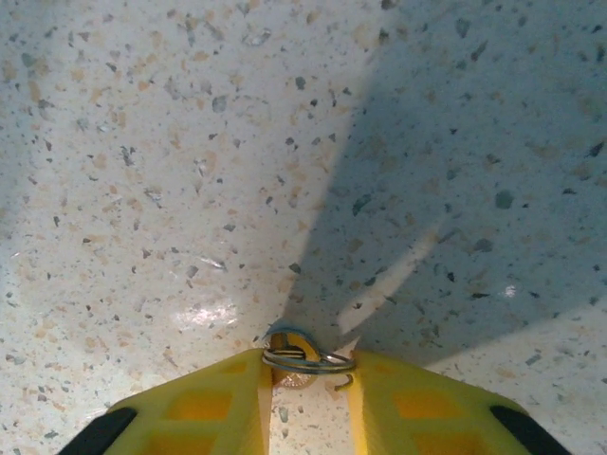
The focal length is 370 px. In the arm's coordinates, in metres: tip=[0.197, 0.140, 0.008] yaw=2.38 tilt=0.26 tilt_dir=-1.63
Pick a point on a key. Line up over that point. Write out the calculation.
Key: pixel (301, 354)
Going straight down, the gripper lands at: (310, 369)
Offset right in the image ≈ -0.002 m
Offset up in the image ≈ 0.005 m
Image right, in the arm's axes = (cos(yaw), sin(yaw)) = (cos(2.38), sin(2.38)) = (-0.724, 0.690)
Image up, in the arm's axes = (-sin(yaw), cos(yaw)) = (-0.690, -0.724)
Move = offset right × image right + offset up × image up = -0.002 × (-0.724, 0.690) + 0.005 × (-0.690, -0.724) = (-0.002, -0.005) m
Goal = tip + move = (0.197, 0.140) + (-0.002, -0.005) = (0.195, 0.135) m
Length of the move = √((-0.002)² + (-0.005)²) = 0.005 m
Lined up already (within 0.02 m)? 0.005 < 0.02, so yes
